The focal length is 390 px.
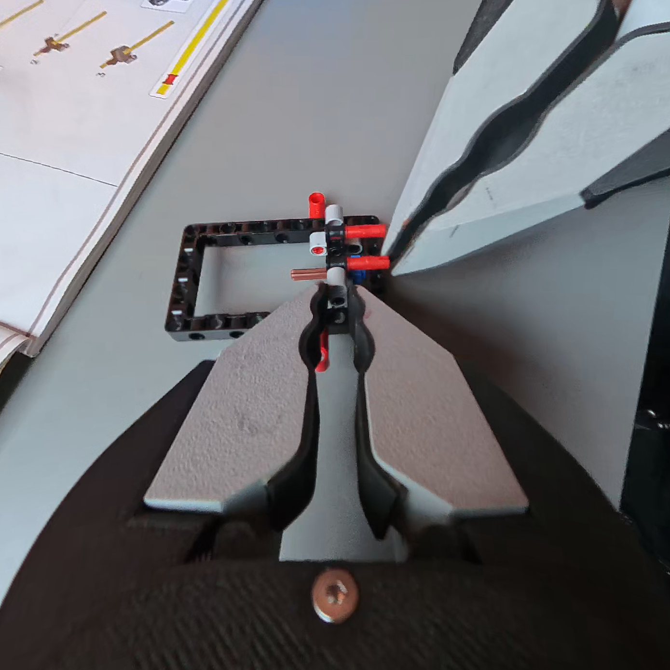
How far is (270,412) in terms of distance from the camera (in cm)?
8.2

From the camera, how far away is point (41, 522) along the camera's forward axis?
0.512 feet

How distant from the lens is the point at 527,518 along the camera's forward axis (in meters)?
0.06

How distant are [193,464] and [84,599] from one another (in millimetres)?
23

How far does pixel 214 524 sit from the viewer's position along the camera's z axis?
2.51 inches

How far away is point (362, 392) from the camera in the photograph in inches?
3.48

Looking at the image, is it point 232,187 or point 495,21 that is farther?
point 232,187

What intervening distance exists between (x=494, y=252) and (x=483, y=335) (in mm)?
40

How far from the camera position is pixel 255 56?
0.23 metres

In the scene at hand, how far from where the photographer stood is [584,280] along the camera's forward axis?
0.543ft

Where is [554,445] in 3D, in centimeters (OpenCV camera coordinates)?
(4.2, 2.1, 7.4)

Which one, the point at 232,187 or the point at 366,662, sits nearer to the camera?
the point at 366,662

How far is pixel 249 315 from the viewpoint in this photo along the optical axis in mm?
155

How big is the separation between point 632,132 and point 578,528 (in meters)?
0.10

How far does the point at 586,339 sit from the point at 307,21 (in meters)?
0.24

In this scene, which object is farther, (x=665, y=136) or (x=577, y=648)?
(x=665, y=136)

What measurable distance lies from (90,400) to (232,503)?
0.14 meters

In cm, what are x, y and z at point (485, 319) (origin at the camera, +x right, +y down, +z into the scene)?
(6.4, -0.7, 16.5)

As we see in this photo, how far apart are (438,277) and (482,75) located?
7.8cm

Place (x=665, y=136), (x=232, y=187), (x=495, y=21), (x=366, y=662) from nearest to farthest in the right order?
(x=366, y=662) < (x=665, y=136) < (x=495, y=21) < (x=232, y=187)

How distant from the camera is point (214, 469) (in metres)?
0.07

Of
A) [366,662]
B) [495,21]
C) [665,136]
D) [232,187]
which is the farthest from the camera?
[232,187]

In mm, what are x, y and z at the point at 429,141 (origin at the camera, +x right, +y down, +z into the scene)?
(33, -66, 130)
